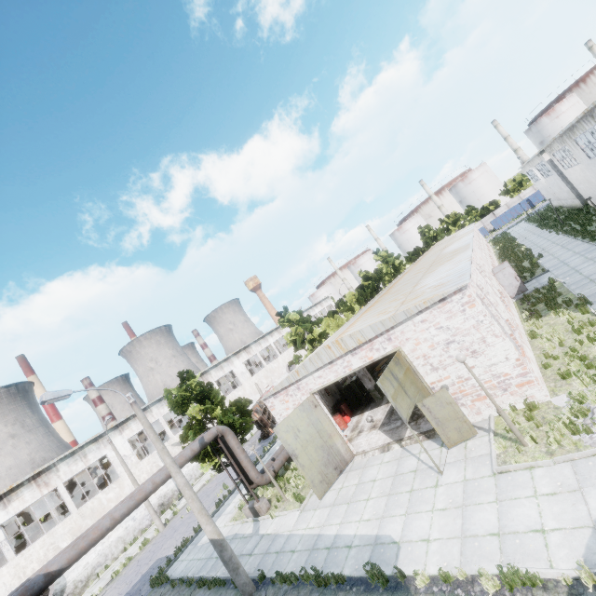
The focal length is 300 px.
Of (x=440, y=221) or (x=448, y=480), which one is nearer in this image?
(x=448, y=480)

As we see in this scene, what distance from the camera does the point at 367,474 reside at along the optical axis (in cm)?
1351

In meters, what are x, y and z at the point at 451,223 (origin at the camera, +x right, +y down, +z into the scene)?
(39.20, -18.94, 76.25)

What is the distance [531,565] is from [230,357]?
40982mm

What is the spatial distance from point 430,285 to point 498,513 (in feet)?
29.6

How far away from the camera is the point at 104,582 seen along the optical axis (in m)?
22.4

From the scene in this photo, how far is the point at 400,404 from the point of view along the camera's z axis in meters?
10.9

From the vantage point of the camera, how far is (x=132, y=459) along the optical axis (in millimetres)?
29828

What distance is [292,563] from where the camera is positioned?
11.3 m

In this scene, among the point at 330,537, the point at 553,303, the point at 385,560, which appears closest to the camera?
the point at 385,560

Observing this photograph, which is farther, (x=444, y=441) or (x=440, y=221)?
(x=440, y=221)

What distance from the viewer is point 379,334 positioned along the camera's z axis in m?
13.1

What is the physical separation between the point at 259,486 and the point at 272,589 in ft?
27.7

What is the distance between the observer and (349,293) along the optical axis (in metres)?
44.4

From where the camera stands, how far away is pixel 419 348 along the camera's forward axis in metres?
12.4

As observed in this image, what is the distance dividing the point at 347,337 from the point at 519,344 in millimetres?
7215

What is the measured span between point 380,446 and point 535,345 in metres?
8.91

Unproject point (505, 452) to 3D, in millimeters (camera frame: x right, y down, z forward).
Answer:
(6774, 5039, 9742)

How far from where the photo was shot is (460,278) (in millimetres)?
12008

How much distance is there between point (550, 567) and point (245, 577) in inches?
397

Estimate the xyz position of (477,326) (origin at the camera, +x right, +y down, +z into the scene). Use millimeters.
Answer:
(6683, 1059, 11109)

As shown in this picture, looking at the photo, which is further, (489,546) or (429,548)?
(429,548)

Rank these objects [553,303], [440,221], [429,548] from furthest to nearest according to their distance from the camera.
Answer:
[440,221] → [553,303] → [429,548]
